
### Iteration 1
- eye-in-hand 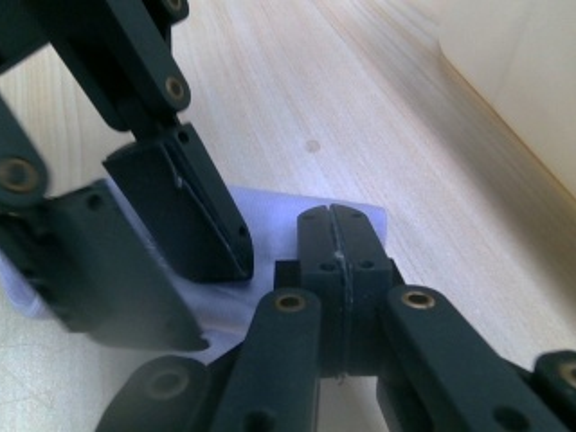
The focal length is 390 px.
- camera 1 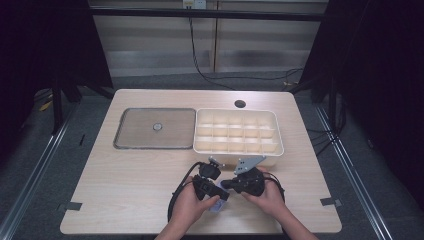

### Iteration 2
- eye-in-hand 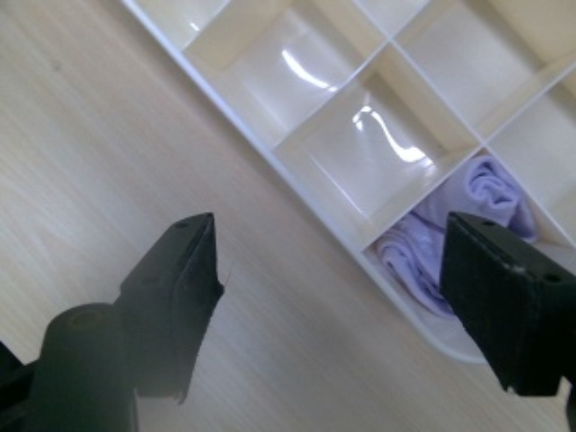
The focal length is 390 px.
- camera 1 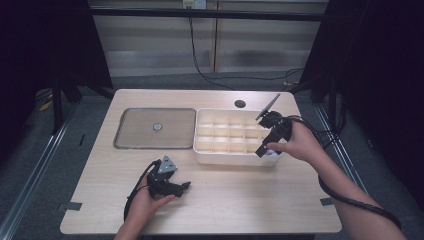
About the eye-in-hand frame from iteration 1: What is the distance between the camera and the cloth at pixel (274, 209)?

approximately 107 millimetres

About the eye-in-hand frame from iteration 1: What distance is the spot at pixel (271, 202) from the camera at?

approximately 108 millimetres

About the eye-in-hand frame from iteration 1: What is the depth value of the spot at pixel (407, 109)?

approximately 159 millimetres

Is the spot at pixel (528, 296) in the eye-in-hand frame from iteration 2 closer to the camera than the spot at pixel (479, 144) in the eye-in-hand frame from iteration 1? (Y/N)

Y

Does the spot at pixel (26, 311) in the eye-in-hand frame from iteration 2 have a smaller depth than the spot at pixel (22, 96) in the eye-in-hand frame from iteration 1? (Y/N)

N

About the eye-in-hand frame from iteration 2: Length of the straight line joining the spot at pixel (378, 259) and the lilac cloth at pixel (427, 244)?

approximately 22 millimetres

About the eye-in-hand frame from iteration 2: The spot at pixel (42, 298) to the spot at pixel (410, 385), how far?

approximately 226 millimetres

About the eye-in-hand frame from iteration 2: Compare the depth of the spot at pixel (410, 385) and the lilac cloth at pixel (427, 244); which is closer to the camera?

the lilac cloth at pixel (427, 244)

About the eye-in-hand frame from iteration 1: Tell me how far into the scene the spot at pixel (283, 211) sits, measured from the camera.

approximately 106 millimetres

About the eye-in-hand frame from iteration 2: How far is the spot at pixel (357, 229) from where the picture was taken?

approximately 210 millimetres

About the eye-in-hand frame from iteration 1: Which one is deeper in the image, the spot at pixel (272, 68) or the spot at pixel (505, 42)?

the spot at pixel (272, 68)

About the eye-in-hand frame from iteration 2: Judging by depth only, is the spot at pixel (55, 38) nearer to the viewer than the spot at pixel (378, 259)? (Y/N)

N

